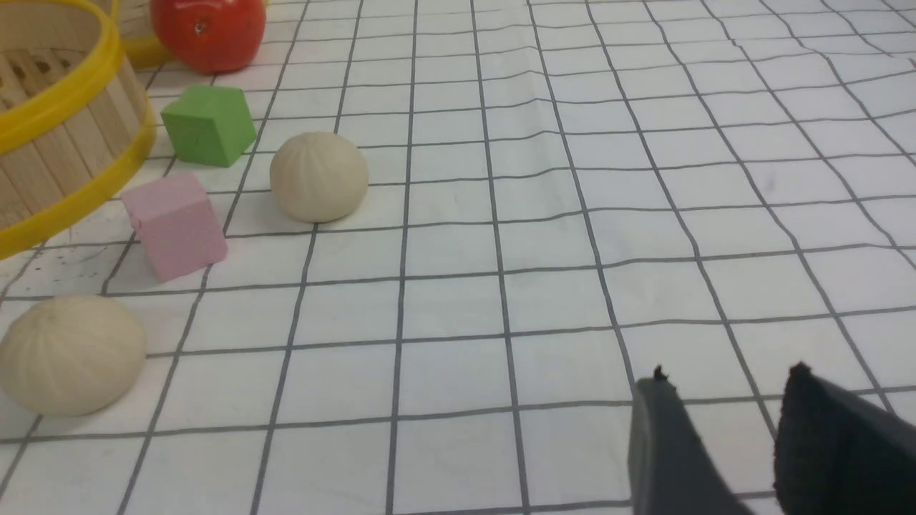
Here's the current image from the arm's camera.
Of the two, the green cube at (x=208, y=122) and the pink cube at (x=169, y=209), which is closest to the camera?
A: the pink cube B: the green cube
A: the pink cube
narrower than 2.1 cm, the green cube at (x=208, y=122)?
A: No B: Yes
A: No
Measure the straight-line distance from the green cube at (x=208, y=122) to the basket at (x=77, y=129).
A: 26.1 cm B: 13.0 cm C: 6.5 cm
C: 6.5 cm
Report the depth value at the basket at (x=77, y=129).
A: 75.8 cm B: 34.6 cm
B: 34.6 cm
